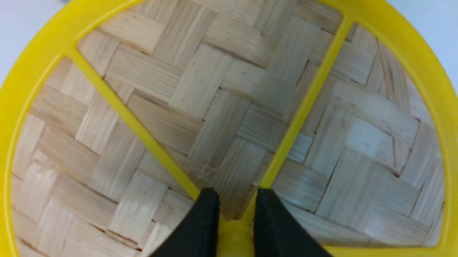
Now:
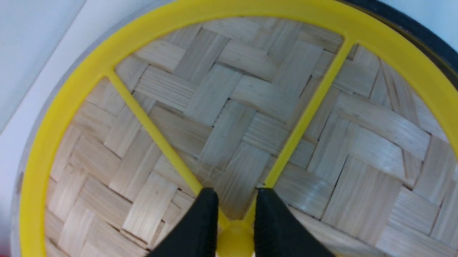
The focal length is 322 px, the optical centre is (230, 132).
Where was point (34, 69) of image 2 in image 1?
out of view
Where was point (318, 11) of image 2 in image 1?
out of view
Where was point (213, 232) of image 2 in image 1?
on the gripper
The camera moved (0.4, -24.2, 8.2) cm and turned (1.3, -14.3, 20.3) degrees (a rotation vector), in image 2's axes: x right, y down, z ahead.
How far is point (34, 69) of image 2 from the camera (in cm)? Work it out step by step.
In image 1: out of view, so can't triangulate
Depth ≈ 21.6 cm
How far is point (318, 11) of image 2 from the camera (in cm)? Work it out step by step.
In image 1: out of view, so can't triangulate
Depth ≈ 13.6 cm
